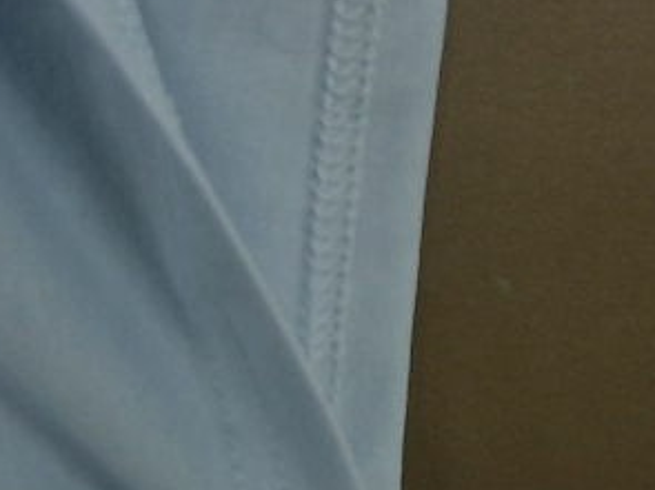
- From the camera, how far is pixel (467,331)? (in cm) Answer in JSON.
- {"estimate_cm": 16.4}
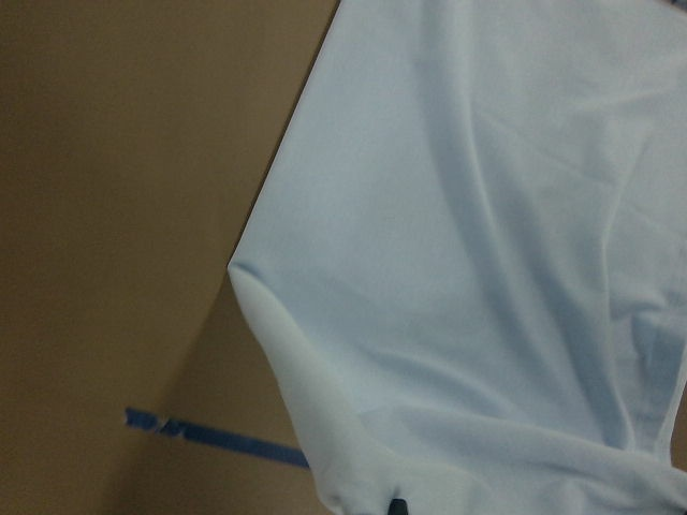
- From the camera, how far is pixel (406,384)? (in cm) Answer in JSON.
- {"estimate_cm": 32.9}
